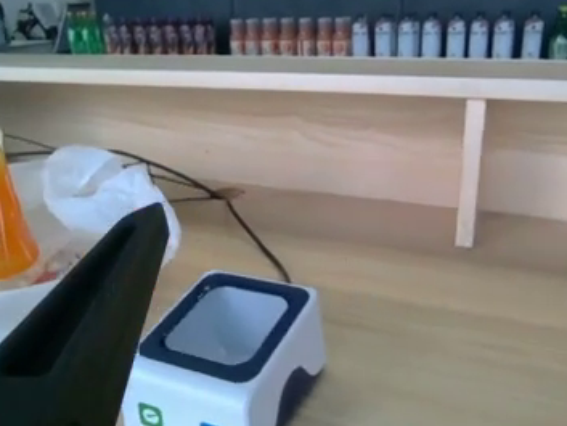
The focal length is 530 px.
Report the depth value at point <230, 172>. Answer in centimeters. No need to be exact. 78
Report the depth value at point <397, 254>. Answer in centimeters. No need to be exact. 55
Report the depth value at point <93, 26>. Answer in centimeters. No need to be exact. 223
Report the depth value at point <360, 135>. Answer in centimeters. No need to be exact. 67
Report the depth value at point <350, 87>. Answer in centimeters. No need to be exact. 54
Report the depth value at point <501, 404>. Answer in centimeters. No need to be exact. 34
